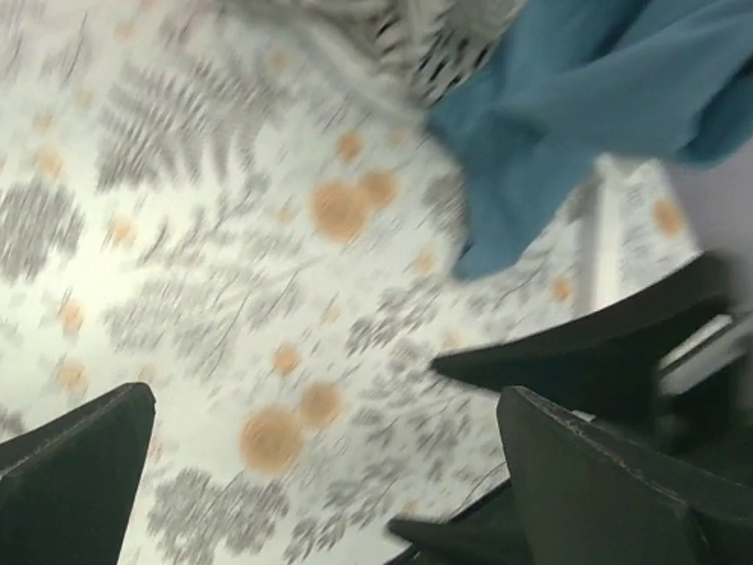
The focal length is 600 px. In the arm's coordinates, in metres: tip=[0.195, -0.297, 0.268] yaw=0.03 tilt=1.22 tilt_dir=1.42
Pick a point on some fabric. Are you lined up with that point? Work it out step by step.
Fabric: at (664, 58)
Going straight down, the gripper lands at: (151, 465)
Gap right in the image ≈ 0.214 m
Gap up in the image ≈ 0.212 m
Image right, in the arm's axes = (cos(yaw), sin(yaw)) = (cos(0.03), sin(0.03)) = (1.000, 0.030)
Image up, in the arm's axes = (-sin(yaw), cos(yaw)) = (-0.030, 1.000)
Move = gap right × image right + gap up × image up = 0.214 × (1.000, 0.030) + 0.212 × (-0.030, 1.000) = (0.208, 0.218) m
New position = tip + move = (0.195, -0.297) + (0.208, 0.218) = (0.403, -0.079) m
Distance to move = √(0.208² + 0.218²) = 0.301 m
Lined up (within 0.02 m)? 0.301 ≥ 0.02, so no
